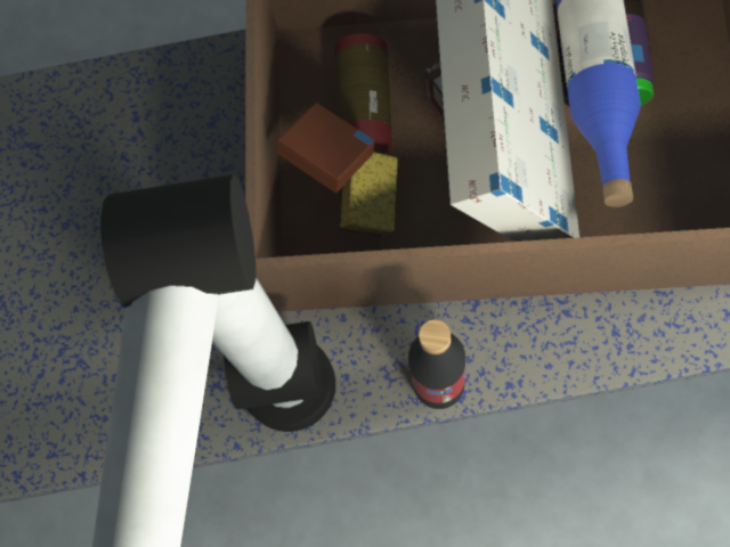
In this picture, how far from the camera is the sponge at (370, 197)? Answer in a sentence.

That's 116.5 centimeters.

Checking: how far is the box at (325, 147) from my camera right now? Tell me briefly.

112.7 centimeters.

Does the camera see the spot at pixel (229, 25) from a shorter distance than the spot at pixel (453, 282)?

No.

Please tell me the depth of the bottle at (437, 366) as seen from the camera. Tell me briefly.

Depth: 100.5 centimeters.

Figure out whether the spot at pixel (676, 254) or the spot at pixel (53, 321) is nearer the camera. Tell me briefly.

The spot at pixel (676, 254).

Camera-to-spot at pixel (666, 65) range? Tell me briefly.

127.1 centimeters or so.

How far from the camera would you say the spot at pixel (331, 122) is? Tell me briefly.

Around 114.5 centimeters.

